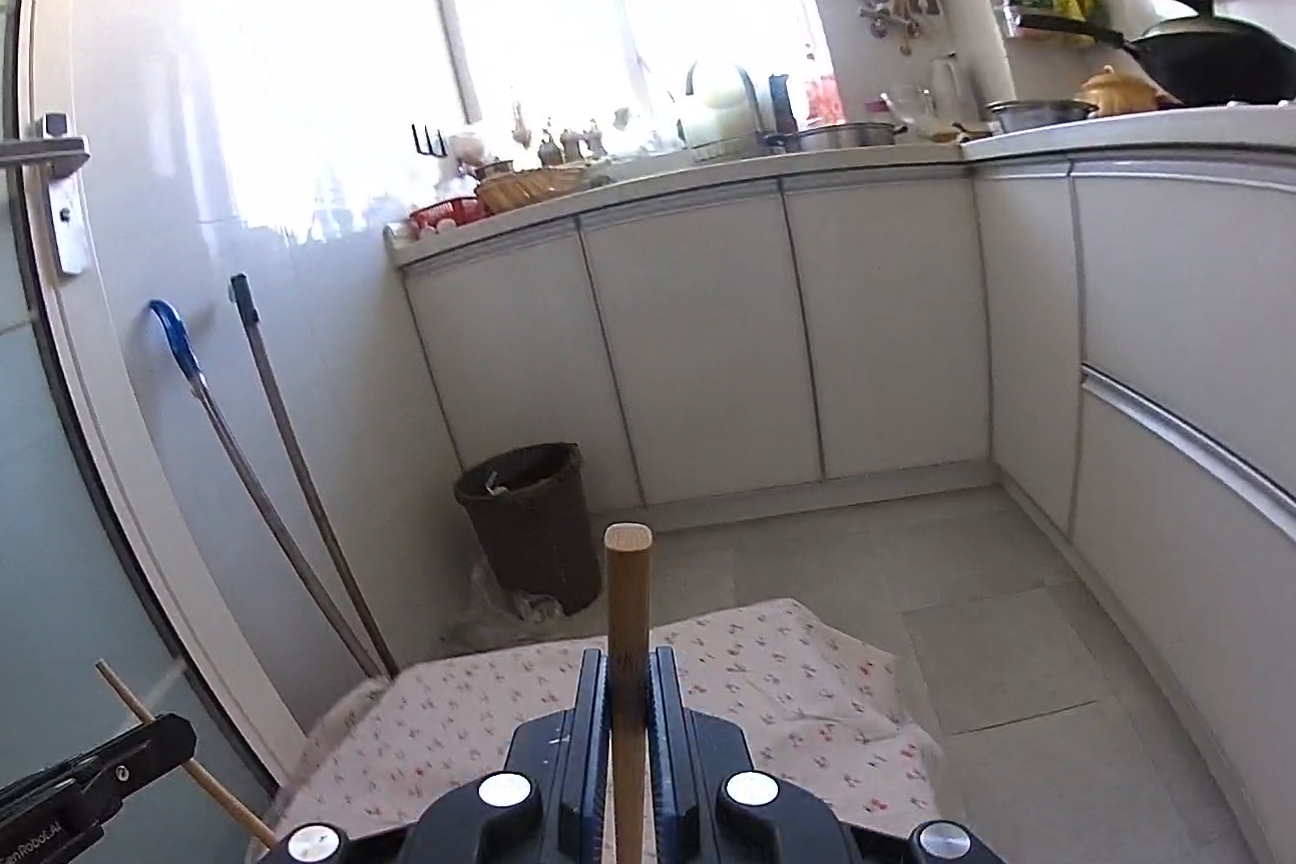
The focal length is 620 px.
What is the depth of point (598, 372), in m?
1.26
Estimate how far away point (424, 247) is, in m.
1.16
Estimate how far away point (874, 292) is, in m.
1.11
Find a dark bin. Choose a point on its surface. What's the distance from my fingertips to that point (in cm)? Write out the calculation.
Where the fingertips would meet: at (634, 689), depth ≈ 12.9 cm
Dark bin: at (525, 505), depth ≈ 110.0 cm
Ahead = object depth - fingertip depth = 110.0 - 12.9 = 97.1 cm
Right of the fingertips ≈ -18.6 cm
Down from the fingertips ≈ -6.1 cm
Total distance = √(ahead² + right² + down²) = √(97.1² + (-18.6)² + (-6.1)²) = 99.1 cm
